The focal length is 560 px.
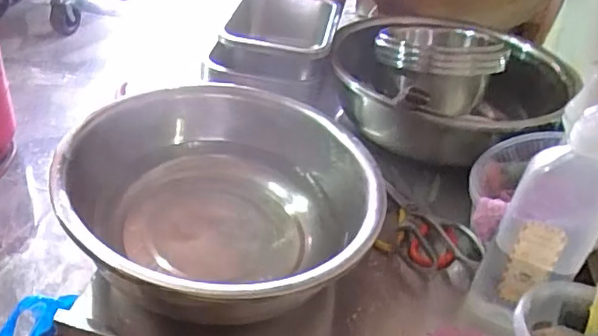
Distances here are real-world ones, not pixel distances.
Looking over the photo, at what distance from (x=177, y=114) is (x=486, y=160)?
43.1cm

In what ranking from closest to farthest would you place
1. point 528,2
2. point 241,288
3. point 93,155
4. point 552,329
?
point 241,288 < point 552,329 < point 93,155 < point 528,2

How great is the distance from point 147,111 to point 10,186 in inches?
53.29

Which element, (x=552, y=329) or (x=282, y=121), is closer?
(x=552, y=329)

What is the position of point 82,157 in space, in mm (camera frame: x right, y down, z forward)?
(-290, -15, 711)

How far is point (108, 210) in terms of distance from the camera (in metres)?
0.72

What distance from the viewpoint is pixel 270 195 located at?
0.77 meters

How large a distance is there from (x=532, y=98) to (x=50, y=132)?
5.691 feet

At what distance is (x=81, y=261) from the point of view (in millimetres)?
1611

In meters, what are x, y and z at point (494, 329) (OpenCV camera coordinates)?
(0.216, 0.184, 0.688)

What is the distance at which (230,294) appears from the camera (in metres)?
0.53

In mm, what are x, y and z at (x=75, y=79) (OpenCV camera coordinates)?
(-1063, -423, 2510)

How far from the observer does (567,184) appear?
0.60 meters

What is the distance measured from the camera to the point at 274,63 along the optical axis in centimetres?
91.4

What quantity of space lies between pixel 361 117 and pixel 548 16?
46.9 cm

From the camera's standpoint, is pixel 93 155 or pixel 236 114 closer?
pixel 93 155

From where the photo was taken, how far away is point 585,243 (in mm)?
634

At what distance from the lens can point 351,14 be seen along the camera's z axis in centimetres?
142.2

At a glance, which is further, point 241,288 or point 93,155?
point 93,155

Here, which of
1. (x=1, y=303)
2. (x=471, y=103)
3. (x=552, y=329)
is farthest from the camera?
(x=1, y=303)

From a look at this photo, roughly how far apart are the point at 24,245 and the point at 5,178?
37.0 cm

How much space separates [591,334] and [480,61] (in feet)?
1.52

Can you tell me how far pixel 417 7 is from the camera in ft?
4.14
